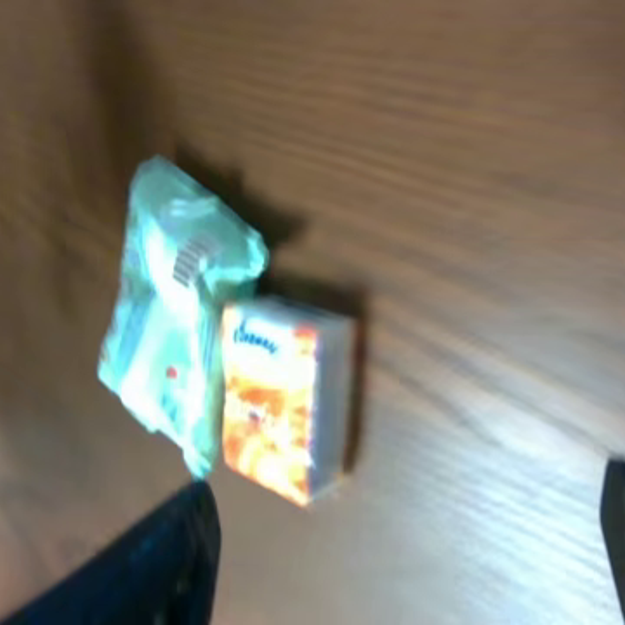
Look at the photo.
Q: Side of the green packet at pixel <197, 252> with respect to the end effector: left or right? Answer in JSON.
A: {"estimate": "left"}
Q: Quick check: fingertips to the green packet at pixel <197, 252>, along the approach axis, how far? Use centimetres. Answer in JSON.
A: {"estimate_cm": 14.1}
